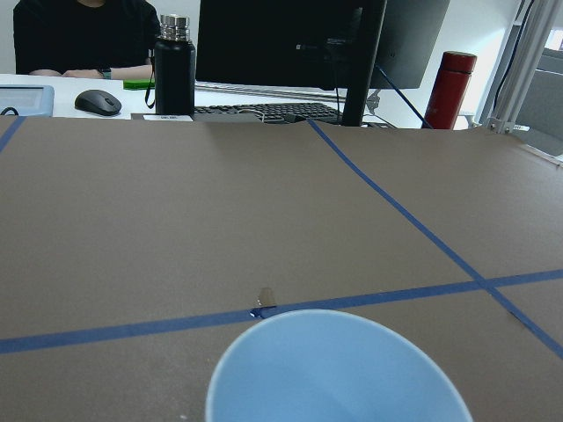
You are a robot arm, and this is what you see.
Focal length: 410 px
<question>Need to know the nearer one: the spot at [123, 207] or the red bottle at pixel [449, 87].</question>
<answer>spot at [123, 207]</answer>
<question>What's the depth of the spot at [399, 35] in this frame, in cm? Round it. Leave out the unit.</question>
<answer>80</answer>
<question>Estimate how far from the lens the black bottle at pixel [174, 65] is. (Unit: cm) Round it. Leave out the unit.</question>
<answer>69</answer>
